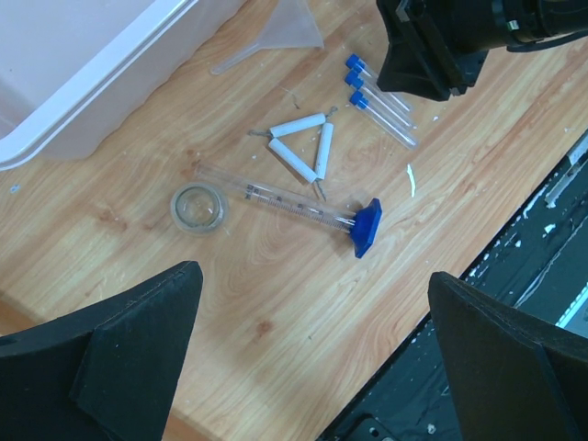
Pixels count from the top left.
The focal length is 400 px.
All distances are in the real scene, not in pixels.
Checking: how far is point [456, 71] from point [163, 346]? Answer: 26.3 centimetres
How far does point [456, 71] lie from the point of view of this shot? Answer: 27.6 centimetres
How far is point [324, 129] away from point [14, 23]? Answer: 28.1 centimetres
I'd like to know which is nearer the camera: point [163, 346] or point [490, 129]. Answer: Point [163, 346]
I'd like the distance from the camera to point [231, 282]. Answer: 37.4 centimetres
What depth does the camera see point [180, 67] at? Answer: 36.9 centimetres
